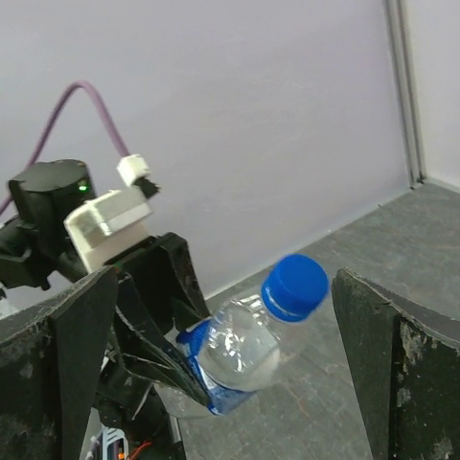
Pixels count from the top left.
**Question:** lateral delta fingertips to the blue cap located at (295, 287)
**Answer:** 35 mm right

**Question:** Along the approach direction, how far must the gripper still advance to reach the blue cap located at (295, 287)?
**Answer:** 16 mm

